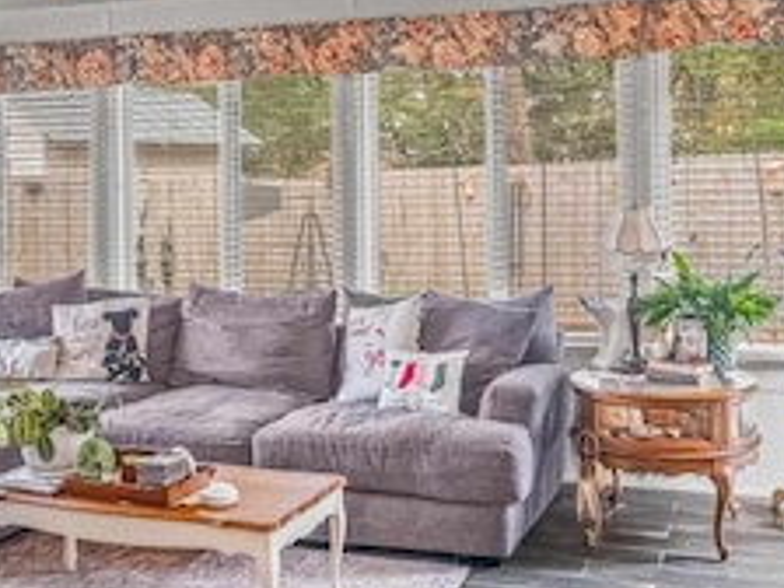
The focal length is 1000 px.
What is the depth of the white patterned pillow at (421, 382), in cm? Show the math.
Edge pixels: (381, 382), (463, 382)
Physical span ≈ 34.5 cm
Apparent span = 463 − 381 = 82 px
Depth = focal length × physical span / apparent span = 1000 × 34.5 / 82 = 420.7 cm
